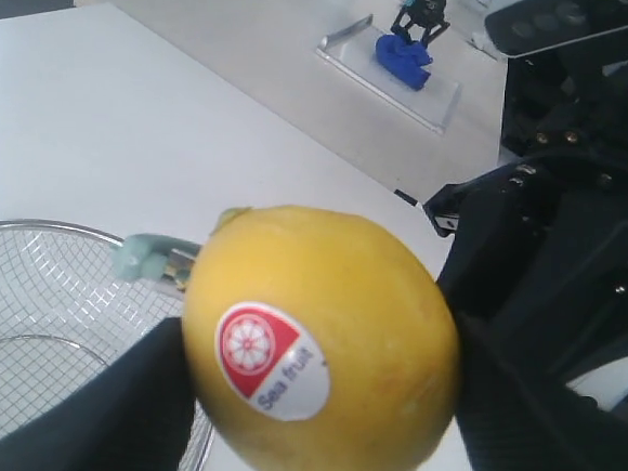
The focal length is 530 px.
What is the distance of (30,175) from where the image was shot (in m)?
0.46

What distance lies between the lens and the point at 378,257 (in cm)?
10.2

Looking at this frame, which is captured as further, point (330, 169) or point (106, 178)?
point (330, 169)

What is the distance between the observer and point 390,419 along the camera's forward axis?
0.313 feet

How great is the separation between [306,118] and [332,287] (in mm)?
736

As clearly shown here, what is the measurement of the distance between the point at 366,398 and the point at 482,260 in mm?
98

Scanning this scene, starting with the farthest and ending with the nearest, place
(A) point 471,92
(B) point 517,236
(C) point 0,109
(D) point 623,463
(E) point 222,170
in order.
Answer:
(A) point 471,92
(E) point 222,170
(C) point 0,109
(B) point 517,236
(D) point 623,463

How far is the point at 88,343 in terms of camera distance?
36.7 centimetres

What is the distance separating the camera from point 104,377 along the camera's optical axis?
90 millimetres

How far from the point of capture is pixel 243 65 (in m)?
0.83

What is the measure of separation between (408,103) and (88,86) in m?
0.65

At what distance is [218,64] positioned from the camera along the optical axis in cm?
79.1

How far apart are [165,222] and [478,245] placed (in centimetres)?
37.1

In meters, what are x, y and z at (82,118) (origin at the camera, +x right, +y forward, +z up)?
(-0.238, 0.549, 0.121)

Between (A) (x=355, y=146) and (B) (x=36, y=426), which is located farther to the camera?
(A) (x=355, y=146)

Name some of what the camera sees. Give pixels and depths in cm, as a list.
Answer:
- lemon [339,302]: 9.4 cm
- glossy sticker [270,356]: 9.4 cm

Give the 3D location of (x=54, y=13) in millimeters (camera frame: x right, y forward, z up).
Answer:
(-332, 680, 285)

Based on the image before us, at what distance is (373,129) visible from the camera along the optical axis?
90.1 centimetres
